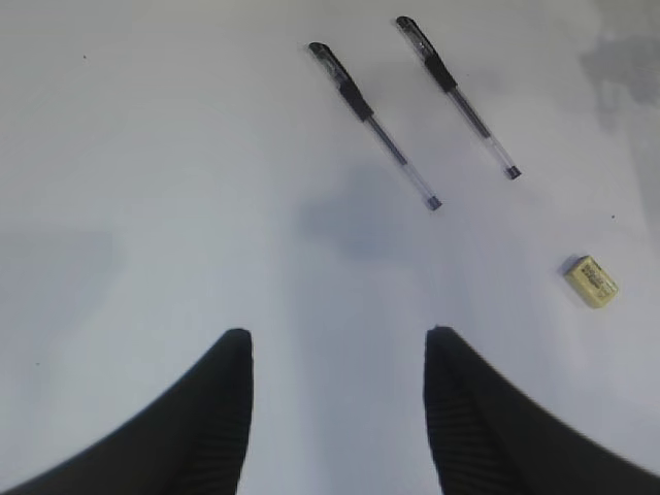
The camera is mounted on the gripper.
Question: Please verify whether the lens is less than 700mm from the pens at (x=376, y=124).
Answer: yes

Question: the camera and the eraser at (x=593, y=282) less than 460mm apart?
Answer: yes

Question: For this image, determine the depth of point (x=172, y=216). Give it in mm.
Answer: 333mm or so.

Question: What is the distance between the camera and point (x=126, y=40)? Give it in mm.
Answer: 353mm or so.

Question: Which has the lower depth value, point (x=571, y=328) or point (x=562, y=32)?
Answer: Pretty sure it's point (x=571, y=328).

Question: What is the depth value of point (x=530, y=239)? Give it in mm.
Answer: It's 376mm away.

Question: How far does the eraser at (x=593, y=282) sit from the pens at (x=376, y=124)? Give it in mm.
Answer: They're about 192mm apart.

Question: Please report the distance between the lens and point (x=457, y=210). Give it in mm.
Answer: Around 371mm.

